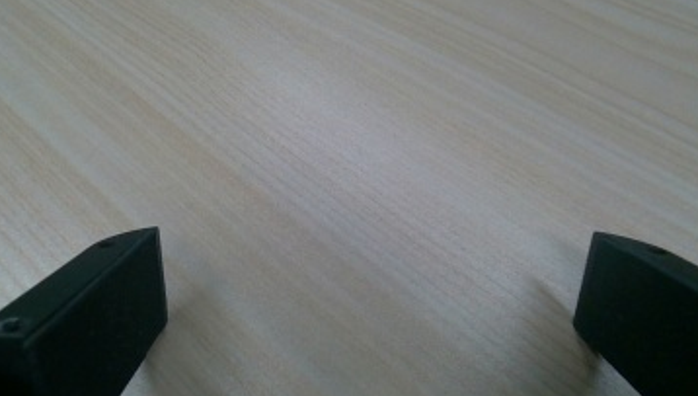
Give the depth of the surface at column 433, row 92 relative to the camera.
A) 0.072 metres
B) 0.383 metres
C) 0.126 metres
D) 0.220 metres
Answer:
C)
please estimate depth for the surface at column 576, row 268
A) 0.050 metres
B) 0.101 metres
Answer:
B)
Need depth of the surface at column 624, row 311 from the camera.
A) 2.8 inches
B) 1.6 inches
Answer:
A)
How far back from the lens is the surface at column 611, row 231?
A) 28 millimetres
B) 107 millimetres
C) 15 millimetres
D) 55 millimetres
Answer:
B)
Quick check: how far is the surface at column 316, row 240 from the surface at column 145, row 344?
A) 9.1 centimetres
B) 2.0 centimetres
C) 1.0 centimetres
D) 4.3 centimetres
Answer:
D)
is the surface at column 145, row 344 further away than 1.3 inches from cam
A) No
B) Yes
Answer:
B)
